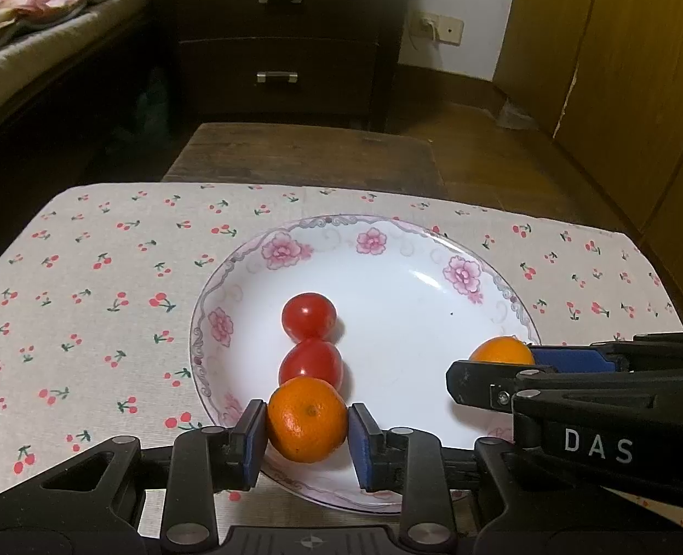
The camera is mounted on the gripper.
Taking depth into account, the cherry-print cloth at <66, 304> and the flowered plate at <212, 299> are 11.6 cm apart.
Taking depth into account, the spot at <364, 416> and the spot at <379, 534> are 7.4 cm apart.
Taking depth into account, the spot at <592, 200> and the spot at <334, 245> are 87.3 cm apart.
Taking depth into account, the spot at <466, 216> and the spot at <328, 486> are 24.8 cm apart.
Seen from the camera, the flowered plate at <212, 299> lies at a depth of 21.0 cm.
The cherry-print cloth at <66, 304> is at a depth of 22.9 cm.
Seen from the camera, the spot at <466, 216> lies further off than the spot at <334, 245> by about 6.0 cm.
